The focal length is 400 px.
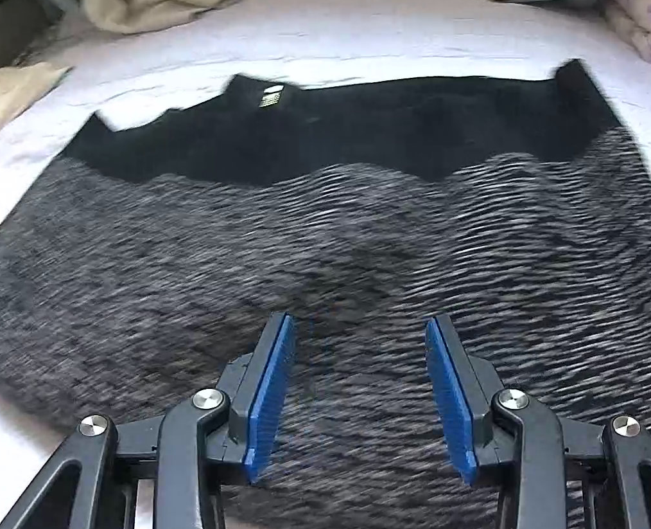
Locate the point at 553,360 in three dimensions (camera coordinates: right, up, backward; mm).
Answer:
(89, -41, -136)

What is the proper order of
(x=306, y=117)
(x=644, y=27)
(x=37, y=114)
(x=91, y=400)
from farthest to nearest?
(x=37, y=114) → (x=644, y=27) → (x=306, y=117) → (x=91, y=400)

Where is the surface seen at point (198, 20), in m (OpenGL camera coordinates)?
(-0.232, 0.419, -0.577)

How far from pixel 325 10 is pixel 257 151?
41.2 centimetres

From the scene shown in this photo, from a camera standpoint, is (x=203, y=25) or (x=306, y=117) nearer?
(x=306, y=117)

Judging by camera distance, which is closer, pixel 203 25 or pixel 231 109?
pixel 231 109

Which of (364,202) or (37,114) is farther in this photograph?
(37,114)

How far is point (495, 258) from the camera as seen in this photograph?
6.35 inches

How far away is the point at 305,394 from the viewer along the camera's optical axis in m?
0.163

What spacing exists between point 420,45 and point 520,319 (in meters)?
0.371

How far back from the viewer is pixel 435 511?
128 millimetres

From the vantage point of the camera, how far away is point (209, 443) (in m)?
0.073

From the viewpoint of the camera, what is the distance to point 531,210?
0.549 feet

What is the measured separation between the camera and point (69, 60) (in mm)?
612

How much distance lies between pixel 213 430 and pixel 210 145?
0.748 ft

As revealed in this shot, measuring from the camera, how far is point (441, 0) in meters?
0.504

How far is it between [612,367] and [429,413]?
0.079 m

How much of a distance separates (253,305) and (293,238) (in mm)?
39

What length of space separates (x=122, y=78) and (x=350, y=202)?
49.1 cm

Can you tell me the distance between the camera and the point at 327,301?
6.77 inches

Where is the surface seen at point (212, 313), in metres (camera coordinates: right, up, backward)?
(-0.052, -0.023, -0.179)

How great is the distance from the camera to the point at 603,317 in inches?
5.45

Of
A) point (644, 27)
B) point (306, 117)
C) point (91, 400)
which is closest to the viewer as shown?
point (91, 400)
